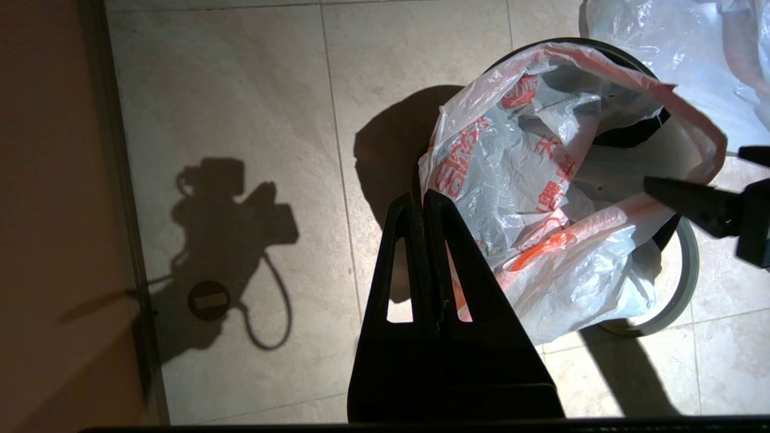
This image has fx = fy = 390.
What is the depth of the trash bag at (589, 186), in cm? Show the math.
Actual span ≈ 24.1 cm
Endpoints: (500, 64), (654, 275)
Span in pixels = √((654 - 500)² + (275 - 64)²) = 261 px
Distance from the camera = focal length · actual span / span in pixels = 390 · 24.1 / 261 = 36.0 cm
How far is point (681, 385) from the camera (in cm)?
71.3
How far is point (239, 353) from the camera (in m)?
0.59
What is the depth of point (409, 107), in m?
0.61
